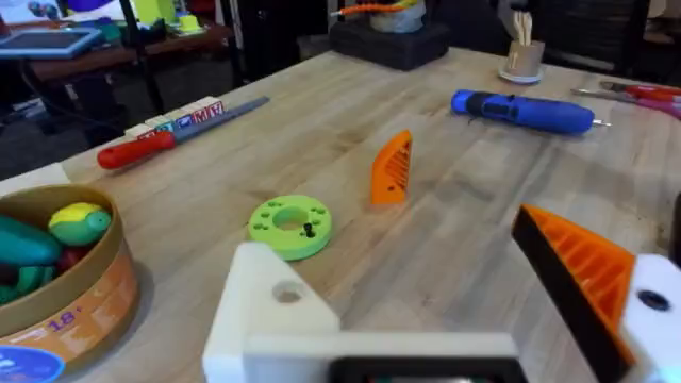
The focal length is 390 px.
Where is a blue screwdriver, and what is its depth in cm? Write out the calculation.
Position in the image: (522, 112)
Edge pixels: (452, 102), (602, 123)
Apparent size = sqrt((602 - 452)^2 + (123 - 102)^2) = 151 px
True size ≈ 23.3 cm
Distance = focal length * true size / apparent size = 390 * 23.3 / 151 = 60.2 cm
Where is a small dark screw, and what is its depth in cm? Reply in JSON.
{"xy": [309, 226], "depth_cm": 39.8}
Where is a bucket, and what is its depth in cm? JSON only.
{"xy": [64, 287], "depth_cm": 25.3}
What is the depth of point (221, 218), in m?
0.450
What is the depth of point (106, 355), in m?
0.315
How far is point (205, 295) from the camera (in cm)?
36.1
